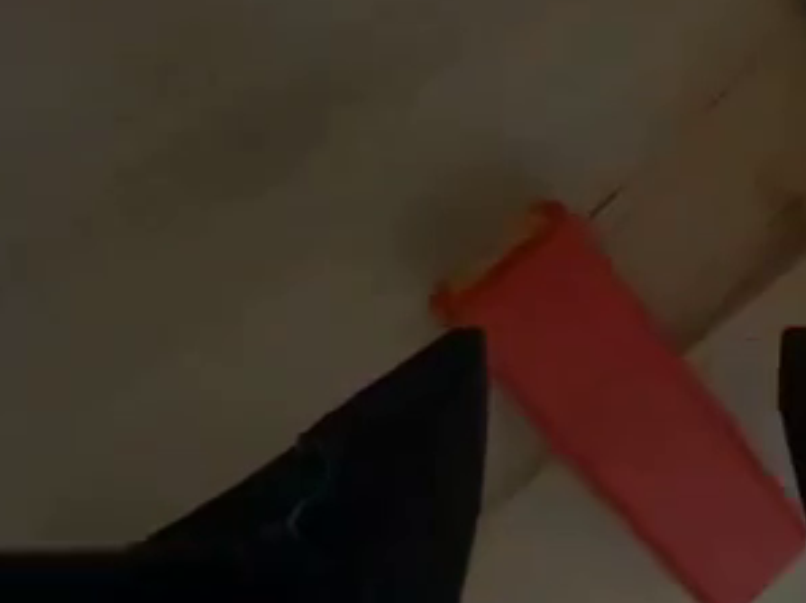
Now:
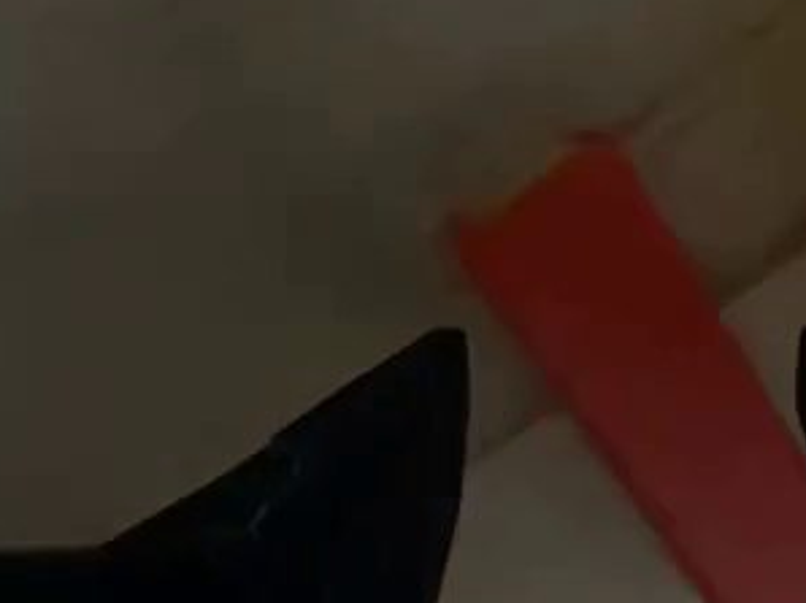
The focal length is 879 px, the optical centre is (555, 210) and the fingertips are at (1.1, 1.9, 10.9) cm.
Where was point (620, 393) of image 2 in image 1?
[607, 439]
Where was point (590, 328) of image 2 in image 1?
[576, 387]
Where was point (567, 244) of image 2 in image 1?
[548, 316]
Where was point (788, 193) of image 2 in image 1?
[736, 245]
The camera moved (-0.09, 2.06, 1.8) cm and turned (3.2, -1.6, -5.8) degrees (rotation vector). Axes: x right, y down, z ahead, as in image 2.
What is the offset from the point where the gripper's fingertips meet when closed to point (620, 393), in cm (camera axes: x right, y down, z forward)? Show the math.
In image 1: (607, 439)
Lens distortion: small
Without the rotation = (607, 439) rotated by (-3.2, 1.6, 5.8) degrees = (606, 498)
Parallax in y = 498 − 393 = 105 px
Pixels from centre = 498 − 210 = 288 px
Depth = (focal length × move down − pixels from centre × move ahead) ÷ parallax = (879 × 2.06 − 288 × 1.8) ÷ 105 = (1810.74 − 518.4) ÷ 105 = 1292.34 ÷ 105 = 12.3 cm
Right of the camera = (x − centre x) × depth ÷ focal length = (620 − 555) × 12.3 ÷ 879 = 0.9 cm
Down from the camera = (y − centre y) × depth ÷ focal length = (393 − 210) × 12.3 ÷ 879 = 2.6 cm
Offset = (right, down, depth) − fingertips = (0.9, 2.6, 12.3) − (1.1, 1.9, 10.9) = (-0.2, 0.7, 1.4) cm
Would closing now pinch that exact spot? maybe
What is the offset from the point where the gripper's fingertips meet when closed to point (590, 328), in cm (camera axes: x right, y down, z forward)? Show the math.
In image 1: (576, 387)
Lens distortion: small
Without the rotation = (576, 387) rotated by (-3.2, 1.6, 5.8) degrees = (580, 441)
Parallax in y = 441 − 328 = 113 px
Pixels from centre = 441 − 210 = 231 px
Depth = (focal length × move down − pixels from centre × move ahead) ÷ parallax = (879 × 2.06 − 231 × 1.8) ÷ 113 = (1810.74 − 415.8) ÷ 113 = 1394.94 ÷ 113 = 12.3 cm
Right of the camera = (x − centre x) × depth ÷ focal length = (590 − 555) × 12.3 ÷ 879 = 0.5 cm
Down from the camera = (y − centre y) × depth ÷ focal length = (328 − 210) × 12.3 ÷ 879 = 1.7 cm
Offset = (right, down, depth) − fingertips = (0.5, 1.7, 12.3) − (1.1, 1.9, 10.9) = (-0.6, -0.2, 1.4) cm
Would closing now pinch that exact spot? maybe
